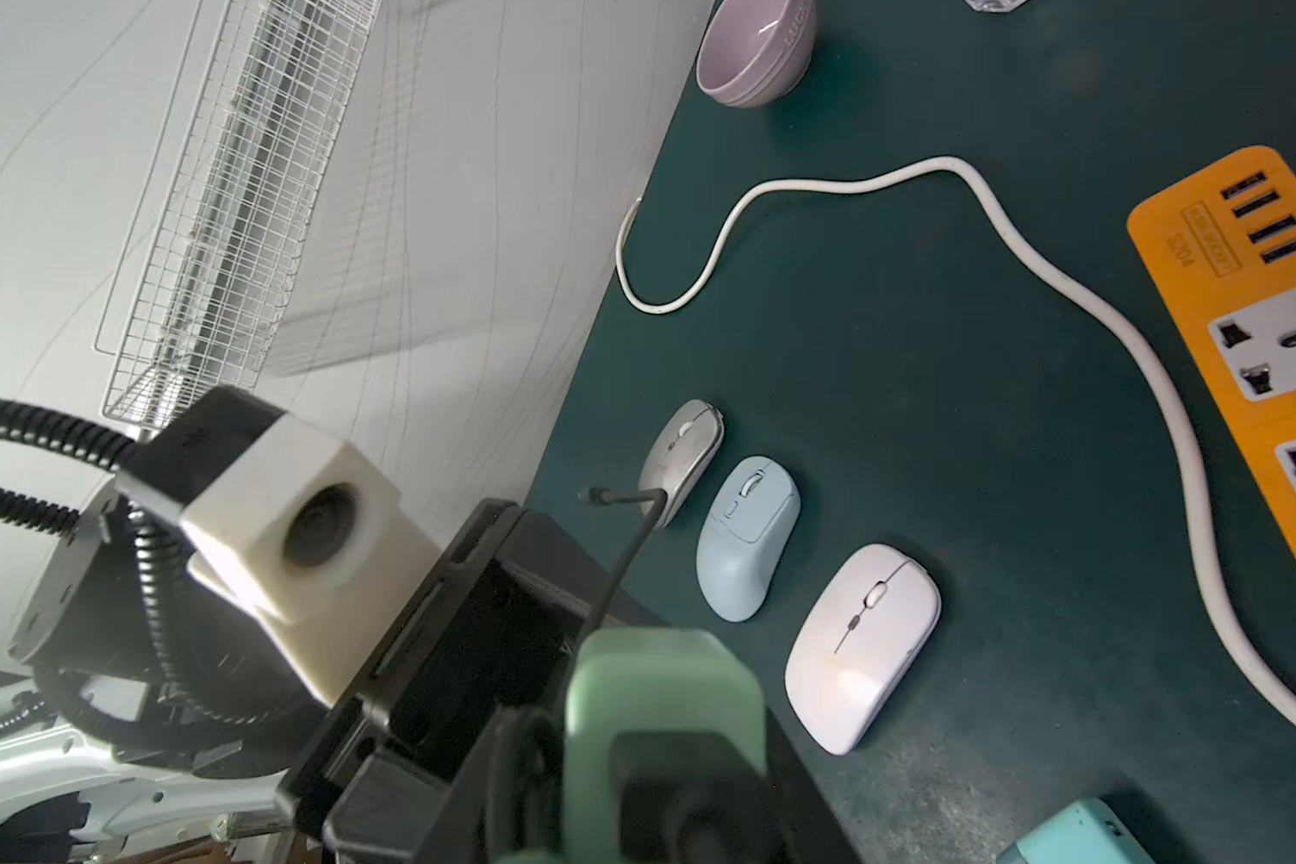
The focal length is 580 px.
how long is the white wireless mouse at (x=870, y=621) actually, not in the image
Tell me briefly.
around 0.108 m

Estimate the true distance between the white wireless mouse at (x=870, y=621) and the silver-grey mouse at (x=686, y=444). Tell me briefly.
Straight line: 0.201 m.

